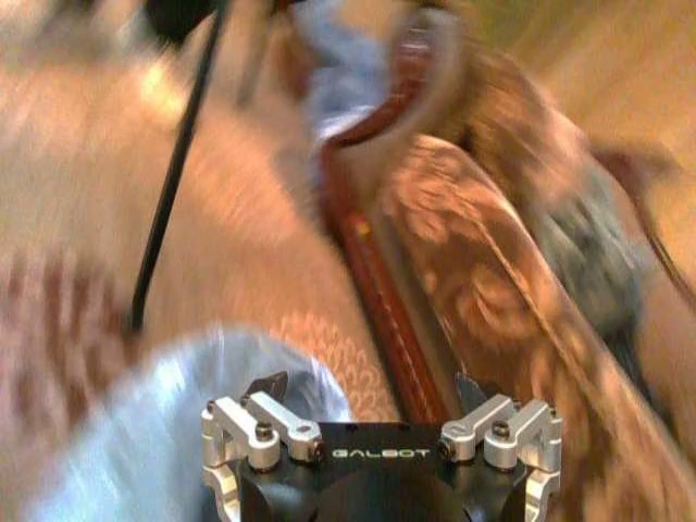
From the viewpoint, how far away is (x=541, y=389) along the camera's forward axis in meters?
0.610

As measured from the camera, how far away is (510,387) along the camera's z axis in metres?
0.640
